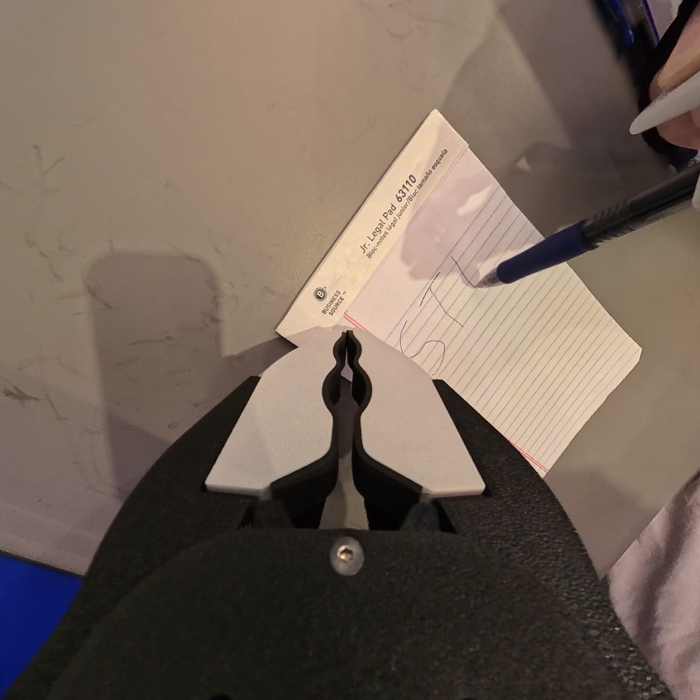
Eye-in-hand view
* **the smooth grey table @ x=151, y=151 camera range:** 11.6 centimeters
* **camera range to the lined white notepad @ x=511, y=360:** 17.8 centimeters
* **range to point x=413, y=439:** 7.5 centimeters
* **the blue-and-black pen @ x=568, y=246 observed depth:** 10.8 centimeters
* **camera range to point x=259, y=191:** 12.8 centimeters
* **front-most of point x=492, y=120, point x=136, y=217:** point x=136, y=217
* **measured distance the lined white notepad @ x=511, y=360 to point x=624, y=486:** 16.1 centimeters
